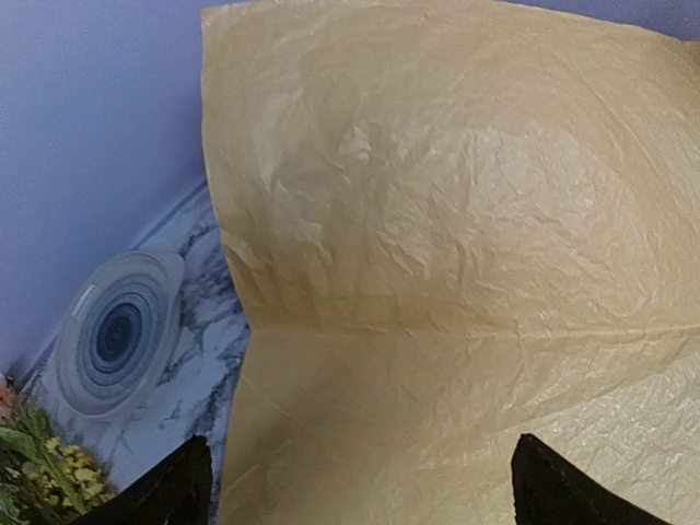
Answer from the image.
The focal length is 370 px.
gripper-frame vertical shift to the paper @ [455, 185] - Up by 4 cm.
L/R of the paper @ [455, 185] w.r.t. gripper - Right.
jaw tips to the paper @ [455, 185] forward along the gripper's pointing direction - 17 cm.
